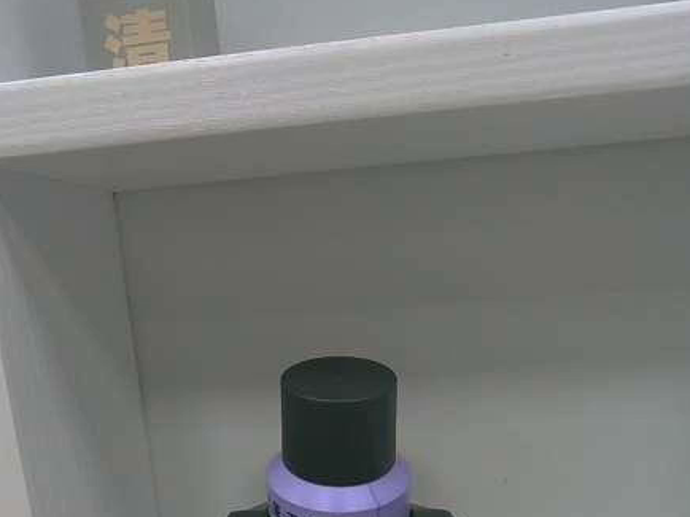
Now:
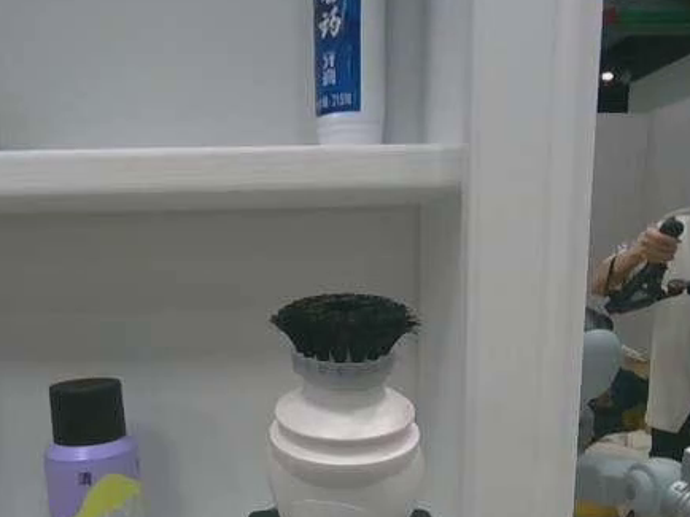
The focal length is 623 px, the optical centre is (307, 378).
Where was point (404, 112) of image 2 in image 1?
out of view
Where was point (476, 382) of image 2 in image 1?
out of view
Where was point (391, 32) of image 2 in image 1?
out of view
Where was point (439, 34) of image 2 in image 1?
out of view
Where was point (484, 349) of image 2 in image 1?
out of view
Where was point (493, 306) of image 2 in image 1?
out of view
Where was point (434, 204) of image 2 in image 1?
out of view
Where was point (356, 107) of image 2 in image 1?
out of view
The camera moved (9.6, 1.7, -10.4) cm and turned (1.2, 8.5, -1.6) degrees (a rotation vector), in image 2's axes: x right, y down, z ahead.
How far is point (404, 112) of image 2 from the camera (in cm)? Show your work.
Match in image 1: out of view, so can't triangulate
Depth ≈ 31.5 cm
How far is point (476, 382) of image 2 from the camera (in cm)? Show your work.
Match in image 1: out of view, so can't triangulate
Depth ≈ 25.1 cm
